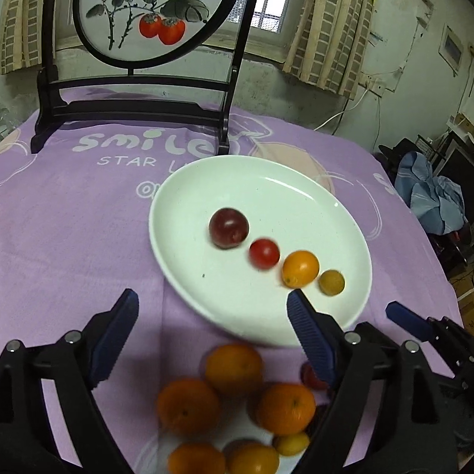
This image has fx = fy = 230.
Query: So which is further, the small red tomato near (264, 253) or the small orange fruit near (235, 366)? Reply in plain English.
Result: Of the small red tomato near (264, 253) and the small orange fruit near (235, 366), the one sitting further away is the small red tomato.
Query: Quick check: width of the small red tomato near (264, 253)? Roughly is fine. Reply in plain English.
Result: From the image, the width of the small red tomato near (264, 253) is estimated at 3 centimetres.
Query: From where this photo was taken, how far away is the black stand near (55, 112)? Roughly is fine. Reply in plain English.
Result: The picture puts the black stand near (55, 112) at a depth of 32 centimetres.
